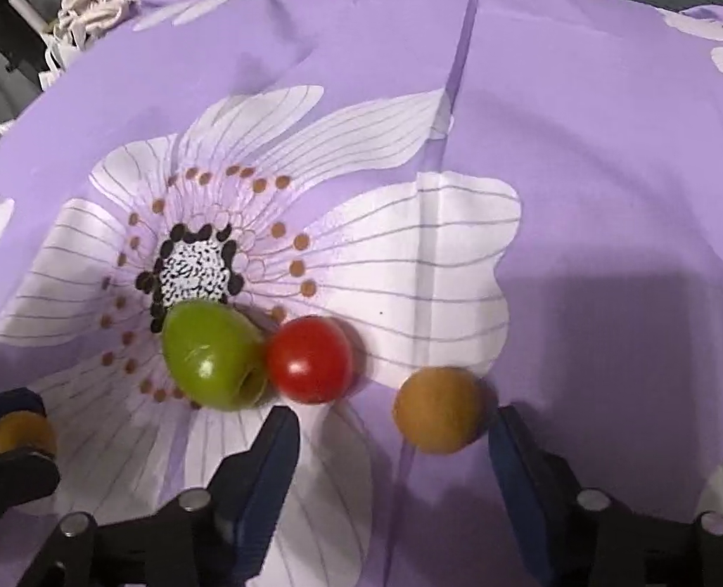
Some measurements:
Relative to the camera, is the spot at column 72, row 530 nearer than the spot at column 700, row 86?
Answer: Yes.
Relative to the camera, is the spot at column 314, row 353 nearer than the spot at column 699, row 453?
Answer: No.
what depth is the spot at column 211, row 381 at
Report lengths in cm.
Answer: 12.6 cm.
